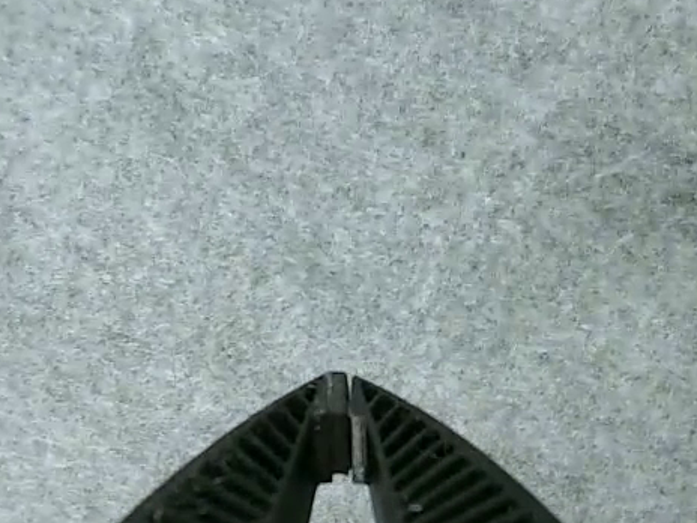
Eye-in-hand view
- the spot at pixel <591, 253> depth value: 23 cm
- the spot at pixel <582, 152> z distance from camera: 23 cm
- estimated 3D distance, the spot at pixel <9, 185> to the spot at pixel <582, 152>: 20 cm
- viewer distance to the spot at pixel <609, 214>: 23 cm
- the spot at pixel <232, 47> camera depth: 23 cm
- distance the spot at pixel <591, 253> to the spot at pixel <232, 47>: 14 cm
